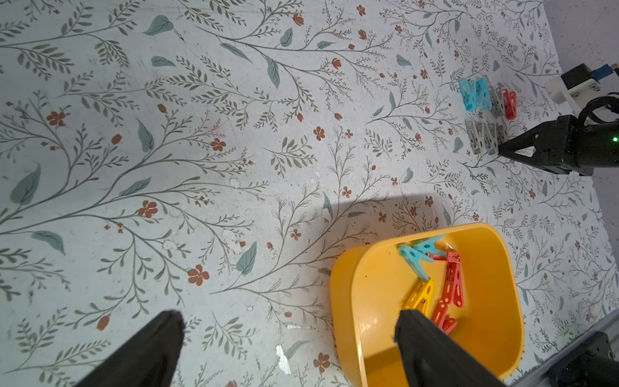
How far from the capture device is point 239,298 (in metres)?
0.25

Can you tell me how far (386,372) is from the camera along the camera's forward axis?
292mm

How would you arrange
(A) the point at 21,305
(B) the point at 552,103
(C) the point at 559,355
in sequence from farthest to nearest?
(B) the point at 552,103
(C) the point at 559,355
(A) the point at 21,305

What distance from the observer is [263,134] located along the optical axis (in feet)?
0.90

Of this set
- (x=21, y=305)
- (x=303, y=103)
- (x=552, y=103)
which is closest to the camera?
(x=21, y=305)

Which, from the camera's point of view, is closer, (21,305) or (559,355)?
(21,305)

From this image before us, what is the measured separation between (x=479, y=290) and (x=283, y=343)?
29.0cm

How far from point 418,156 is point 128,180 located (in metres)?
0.37

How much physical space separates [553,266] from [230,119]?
62.1cm

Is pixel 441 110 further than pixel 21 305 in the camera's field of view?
Yes

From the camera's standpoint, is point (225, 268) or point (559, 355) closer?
point (225, 268)

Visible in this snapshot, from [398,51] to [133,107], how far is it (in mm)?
375

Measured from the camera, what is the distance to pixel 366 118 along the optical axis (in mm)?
340

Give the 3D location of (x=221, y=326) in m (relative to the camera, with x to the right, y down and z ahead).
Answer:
(-0.087, 0.122, 0.236)

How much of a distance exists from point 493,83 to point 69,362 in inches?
27.71

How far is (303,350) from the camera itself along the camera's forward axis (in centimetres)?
26.7

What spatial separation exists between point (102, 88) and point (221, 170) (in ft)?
0.42

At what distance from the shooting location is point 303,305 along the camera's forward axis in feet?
0.89

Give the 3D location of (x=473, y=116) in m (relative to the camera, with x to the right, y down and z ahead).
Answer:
(0.290, -0.128, 0.437)

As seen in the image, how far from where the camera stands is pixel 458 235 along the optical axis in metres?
0.36

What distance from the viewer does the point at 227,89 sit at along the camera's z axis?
0.27m

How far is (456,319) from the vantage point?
0.36 metres

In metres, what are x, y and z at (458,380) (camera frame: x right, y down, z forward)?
(0.043, 0.051, 0.074)
